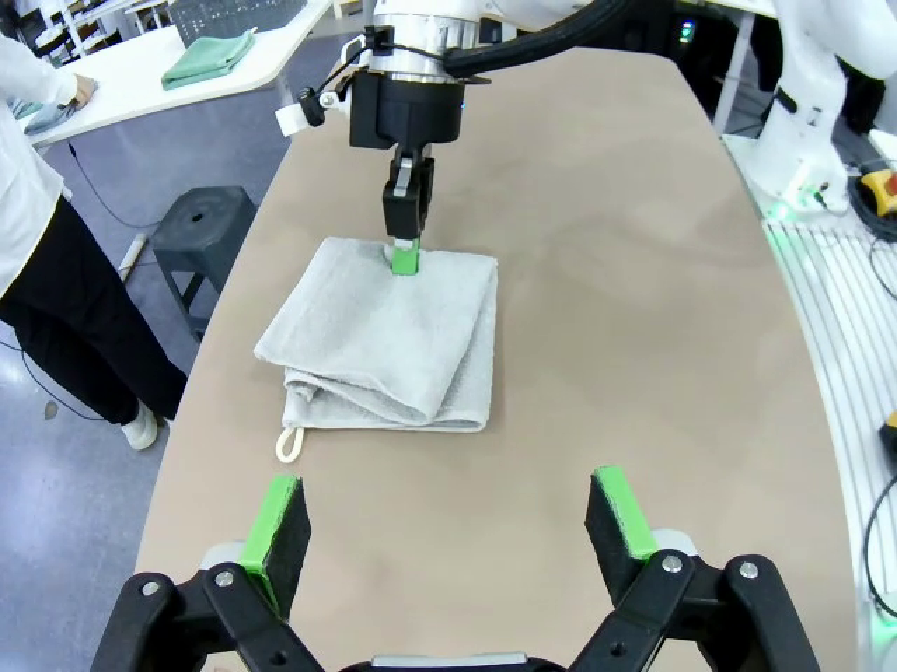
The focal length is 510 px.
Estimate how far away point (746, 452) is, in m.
0.366
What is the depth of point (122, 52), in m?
1.094
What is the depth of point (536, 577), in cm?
33.0
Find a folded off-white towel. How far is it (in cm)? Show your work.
Position in the image: (394, 329)
Edges: (266, 331), (495, 339)
Size in pixels = √((495 − 266)² + (339 − 331)²) = 229 px
Actual size ≈ 19.6 cm
Depth = focal length × actual size / size in pixels = 510 × 19.6 / 229 = 43.7 cm
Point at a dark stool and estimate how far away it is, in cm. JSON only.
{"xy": [198, 238], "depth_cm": 125.5}
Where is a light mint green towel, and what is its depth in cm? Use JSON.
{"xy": [205, 58], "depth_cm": 84.0}
